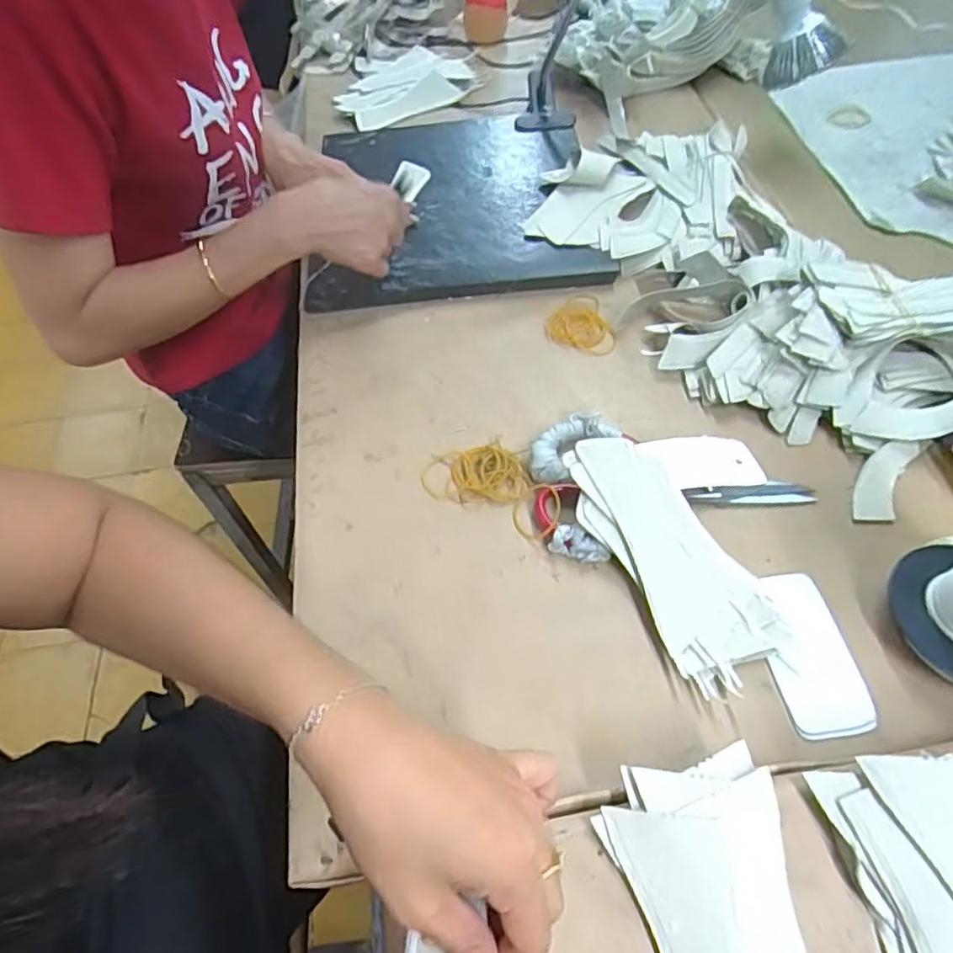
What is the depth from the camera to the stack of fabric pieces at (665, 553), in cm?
44.4
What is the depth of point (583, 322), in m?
0.602
